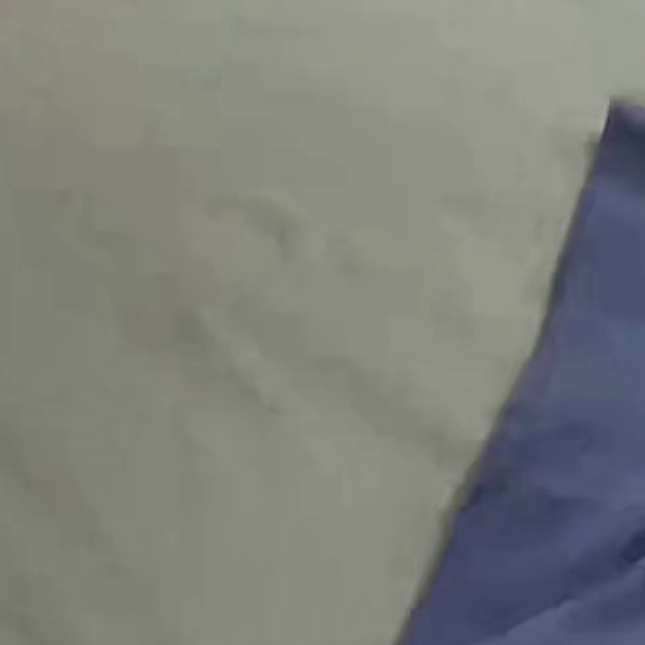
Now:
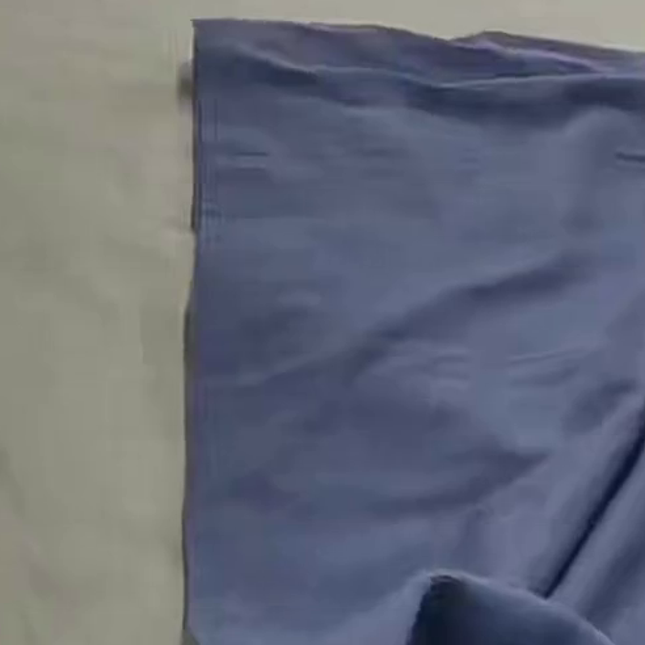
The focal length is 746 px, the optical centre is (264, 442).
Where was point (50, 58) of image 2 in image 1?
[164, 87]
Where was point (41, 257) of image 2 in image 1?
[174, 342]
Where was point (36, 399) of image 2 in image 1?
[179, 540]
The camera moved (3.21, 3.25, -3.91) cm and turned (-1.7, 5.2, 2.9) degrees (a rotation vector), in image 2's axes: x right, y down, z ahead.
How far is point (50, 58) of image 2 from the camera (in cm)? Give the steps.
Same point in image 1: (164, 87)
Lens distortion: too large to triangulate
Depth by eye ≈ 41.3 cm
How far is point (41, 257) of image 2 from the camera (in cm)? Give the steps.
Same point in image 1: (174, 342)
Lens distortion: too large to triangulate
Depth by eye ≈ 26.1 cm
